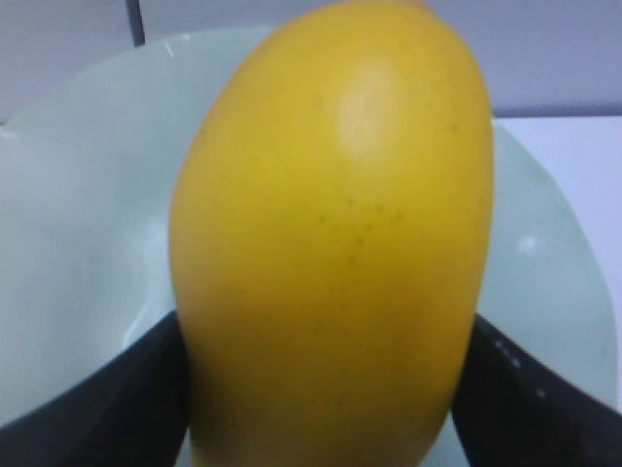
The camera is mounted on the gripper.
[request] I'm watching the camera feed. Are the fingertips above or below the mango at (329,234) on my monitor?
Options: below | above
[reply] below
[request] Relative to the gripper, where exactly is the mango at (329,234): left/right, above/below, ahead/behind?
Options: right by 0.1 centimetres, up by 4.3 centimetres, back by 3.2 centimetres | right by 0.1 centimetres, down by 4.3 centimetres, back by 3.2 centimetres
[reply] right by 0.1 centimetres, up by 4.3 centimetres, back by 3.2 centimetres
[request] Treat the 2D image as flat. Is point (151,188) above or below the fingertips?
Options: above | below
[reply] above
